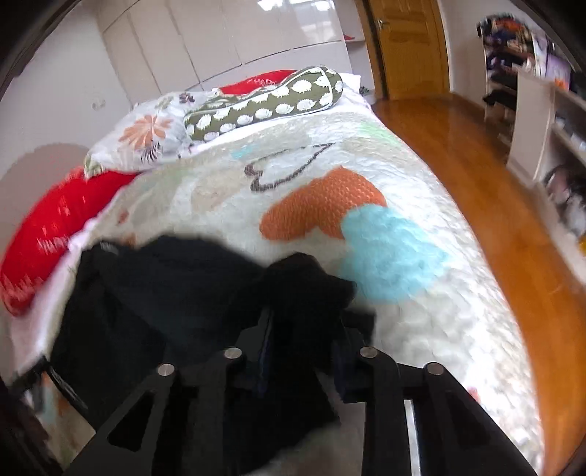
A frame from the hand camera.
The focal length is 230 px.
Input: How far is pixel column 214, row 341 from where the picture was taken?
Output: 12.7 cm
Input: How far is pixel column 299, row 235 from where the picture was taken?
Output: 18.7 cm
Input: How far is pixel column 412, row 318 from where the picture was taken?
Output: 12.9 cm
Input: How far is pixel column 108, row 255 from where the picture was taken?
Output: 26.1 cm
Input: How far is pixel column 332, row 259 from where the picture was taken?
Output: 16.8 cm
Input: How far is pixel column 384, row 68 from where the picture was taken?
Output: 169.4 cm
